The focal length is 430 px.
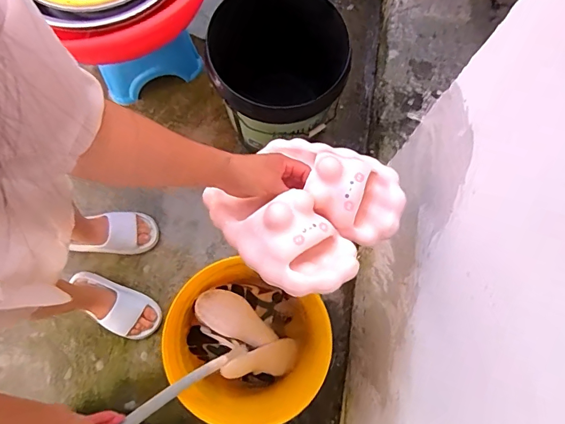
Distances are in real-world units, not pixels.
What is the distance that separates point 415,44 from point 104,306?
105.6 centimetres

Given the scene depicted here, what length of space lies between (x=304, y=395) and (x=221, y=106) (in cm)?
84.7

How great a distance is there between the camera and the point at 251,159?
550 millimetres

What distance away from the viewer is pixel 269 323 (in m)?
1.030

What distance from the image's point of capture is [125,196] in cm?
118.3

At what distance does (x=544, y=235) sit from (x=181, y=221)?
87.6 cm

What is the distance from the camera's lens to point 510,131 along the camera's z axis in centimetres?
56.4

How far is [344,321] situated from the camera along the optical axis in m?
1.126

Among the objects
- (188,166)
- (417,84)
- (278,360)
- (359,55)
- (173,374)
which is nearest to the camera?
(188,166)

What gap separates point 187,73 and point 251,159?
787mm

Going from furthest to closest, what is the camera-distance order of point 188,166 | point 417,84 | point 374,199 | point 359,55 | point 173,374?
point 359,55, point 417,84, point 173,374, point 374,199, point 188,166

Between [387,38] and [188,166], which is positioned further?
[387,38]

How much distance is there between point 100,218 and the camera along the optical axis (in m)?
1.118

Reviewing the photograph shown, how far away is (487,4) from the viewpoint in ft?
3.878

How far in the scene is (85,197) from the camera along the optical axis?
3.729ft

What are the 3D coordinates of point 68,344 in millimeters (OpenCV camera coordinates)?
(-557, 345, 1109)

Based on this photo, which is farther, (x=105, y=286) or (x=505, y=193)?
(x=105, y=286)

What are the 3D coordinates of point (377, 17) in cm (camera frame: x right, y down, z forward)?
(28.9, -59.1, 129.7)

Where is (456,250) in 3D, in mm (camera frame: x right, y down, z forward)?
(257, 57, 631)

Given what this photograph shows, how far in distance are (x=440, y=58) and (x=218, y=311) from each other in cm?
86.9

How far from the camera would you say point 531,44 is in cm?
47.5

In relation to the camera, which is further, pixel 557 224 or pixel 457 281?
pixel 457 281

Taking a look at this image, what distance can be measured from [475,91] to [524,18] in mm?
115
